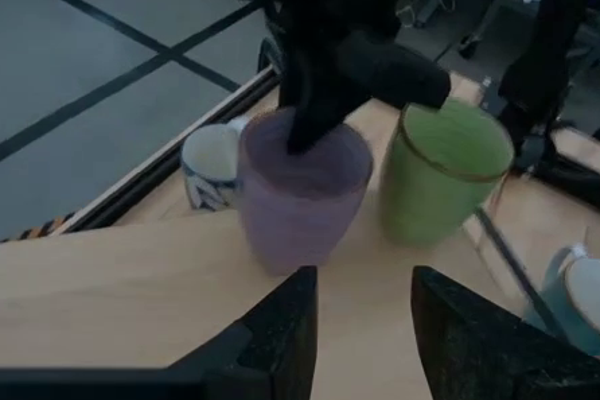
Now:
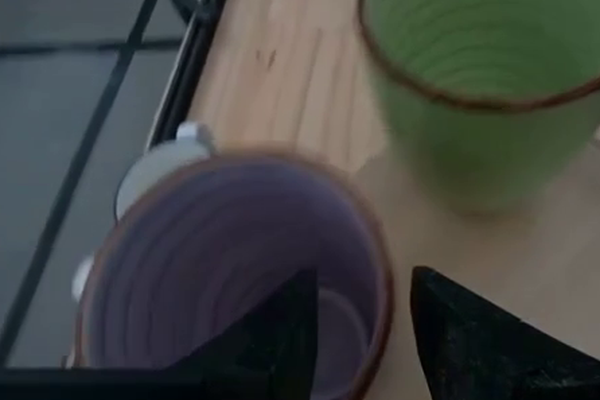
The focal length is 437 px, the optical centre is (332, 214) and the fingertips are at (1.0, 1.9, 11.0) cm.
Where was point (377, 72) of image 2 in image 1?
[400, 140]
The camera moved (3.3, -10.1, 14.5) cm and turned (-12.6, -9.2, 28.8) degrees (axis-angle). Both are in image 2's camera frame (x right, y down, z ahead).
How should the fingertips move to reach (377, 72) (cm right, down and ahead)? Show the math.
Same point in image 1: (400, 140)
Lens distortion: small
Without the rotation = (400, 140) rotated by (12.6, 9.2, -28.8) degrees = (404, -10)
Parallax in y = -10 - 72 = -82 px
Pixels from centre = -10 - 214 = -224 px
Depth = (focal length * move down - pixels from centre * move ahead) / parallax = (437 * (-10.1) - (-224) * 14.5) / (-82) = (-4413.7 - (-3248)) / (-82) = -1165.7 / (-82) = 14.2 cm
Right of the camera = (x - centre x) * depth / focal length = (377 - 332) * 14.2 / 437 = 1.5 cm
Down from the camera = (y - centre y) * depth / focal length = (72 - 214) * 14.2 / 437 = -4.6 cm
Offset = (right, down, depth) - fingertips = (1.5, -4.6, 14.2) - (1.0, 1.9, 11.0) = (0.5, -6.5, 3.2) cm
Between the fingers? no
